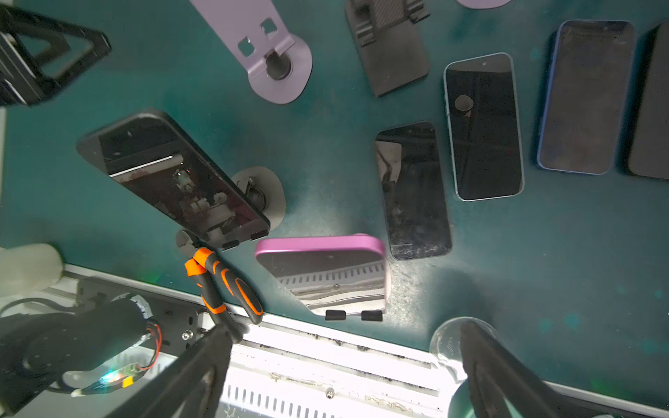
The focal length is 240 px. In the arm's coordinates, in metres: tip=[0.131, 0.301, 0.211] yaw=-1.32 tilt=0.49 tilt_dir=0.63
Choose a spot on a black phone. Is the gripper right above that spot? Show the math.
Black phone: at (143, 150)
Where the gripper would land: (358, 282)
Offset right in the picture ~ -0.153 m
Offset up in the picture ~ 0.086 m
Picture right, in the arm's axes = (cos(yaw), sin(yaw)) = (cos(-1.32), sin(-1.32)) = (0.248, -0.969)
Picture up, in the arm's axes = (-sin(yaw), cos(yaw)) = (0.969, 0.248)
Move = offset right * picture right + offset up * picture up = -0.153 * (0.248, -0.969) + 0.086 * (0.969, 0.248) = (0.045, 0.170) m
Goal = tip + move = (0.131, 0.301) + (0.045, 0.170) = (0.176, 0.471) m
Distance to move = sqrt(0.045**2 + 0.170**2) = 0.176 m
Lined up (within 0.02 m)? 0.176 >= 0.02, so no
